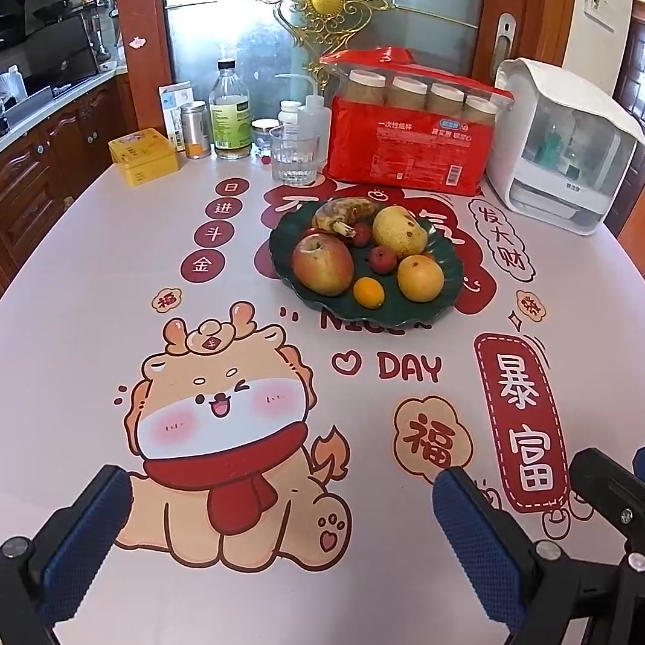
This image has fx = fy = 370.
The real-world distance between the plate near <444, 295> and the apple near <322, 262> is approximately 15.0 cm.
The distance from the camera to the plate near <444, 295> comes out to 39.0 cm.
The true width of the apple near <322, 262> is 6.9 cm.
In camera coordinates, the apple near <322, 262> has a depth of 36.3 cm.
